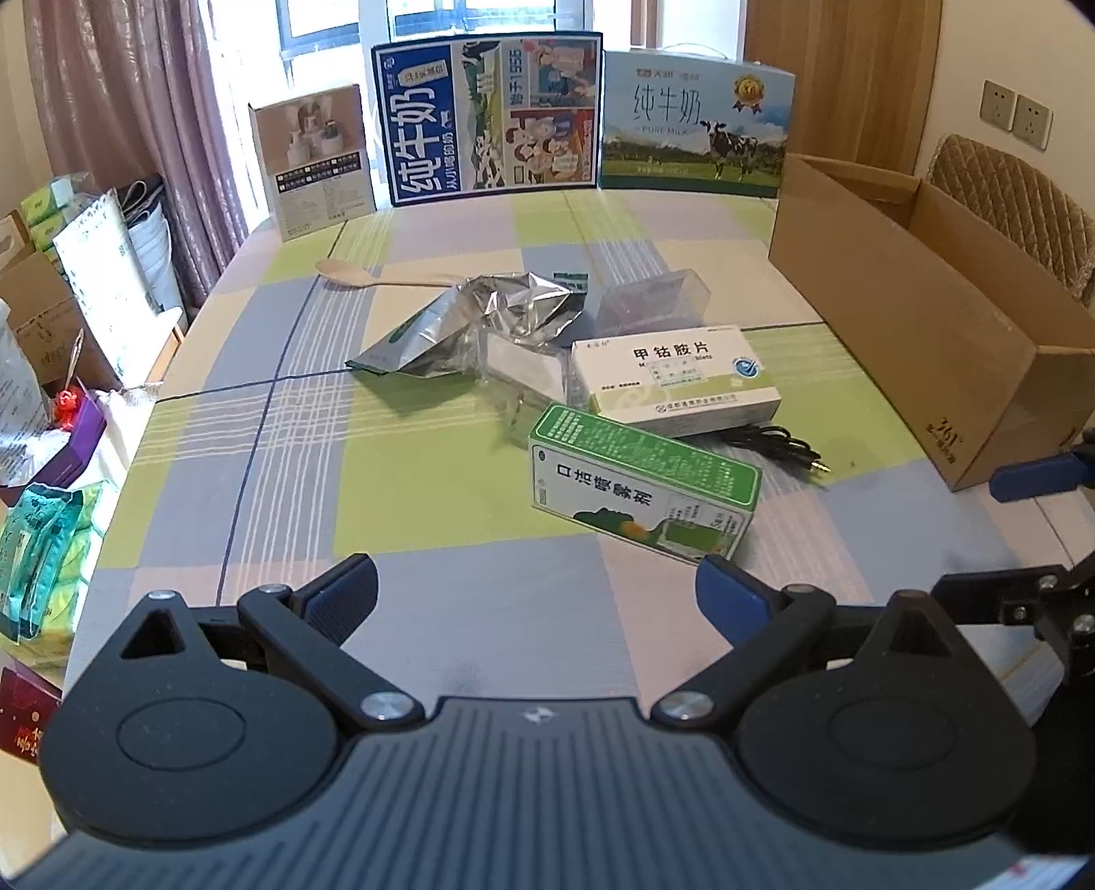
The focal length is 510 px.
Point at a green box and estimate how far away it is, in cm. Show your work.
Location: (667, 496)
Endpoints: (529, 450), (748, 522)
Size in pixels = √((748 - 529)² + (522 - 450)²) = 231 px
Actual size ≈ 10.9 cm
Depth = focal length · actual size / size in pixels = 510 · 10.9 / 231 = 24.1 cm
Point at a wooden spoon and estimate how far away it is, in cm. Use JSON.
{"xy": [336, 270], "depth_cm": 47.8}
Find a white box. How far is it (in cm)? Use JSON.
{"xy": [690, 381], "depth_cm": 29.3}
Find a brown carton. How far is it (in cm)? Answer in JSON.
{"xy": [967, 335], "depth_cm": 23.0}
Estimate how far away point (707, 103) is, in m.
0.519
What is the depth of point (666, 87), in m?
0.505
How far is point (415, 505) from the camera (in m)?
0.287
